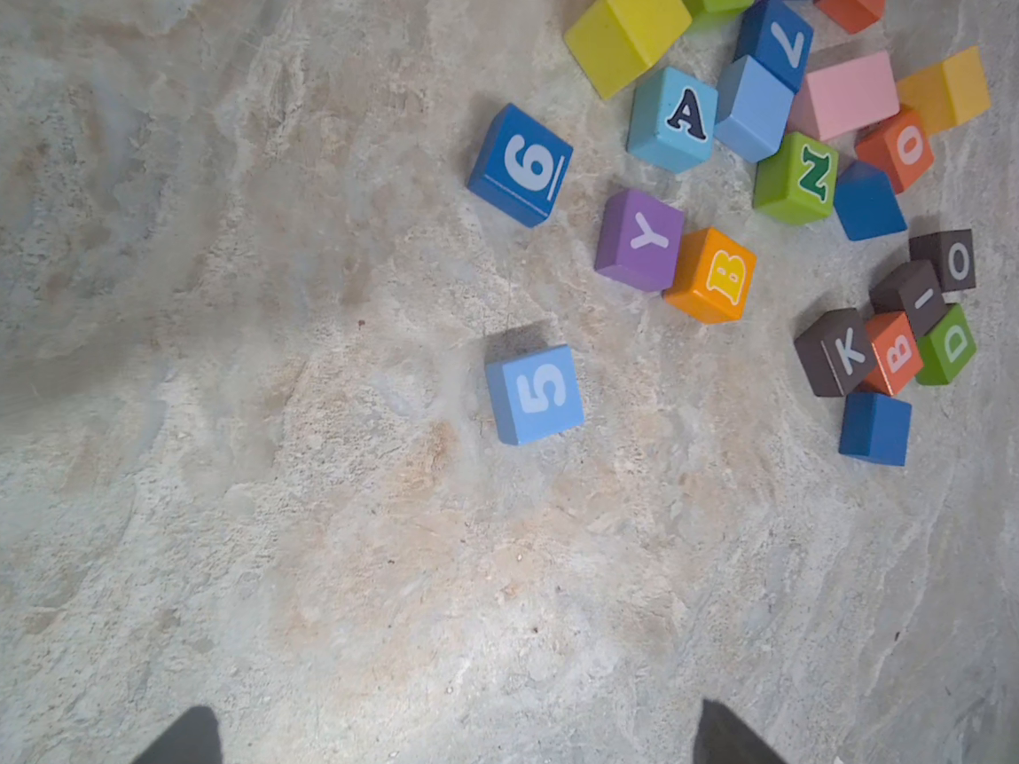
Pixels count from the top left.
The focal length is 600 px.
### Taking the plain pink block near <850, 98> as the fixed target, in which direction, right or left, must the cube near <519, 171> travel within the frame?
right

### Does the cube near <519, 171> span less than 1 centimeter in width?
No.

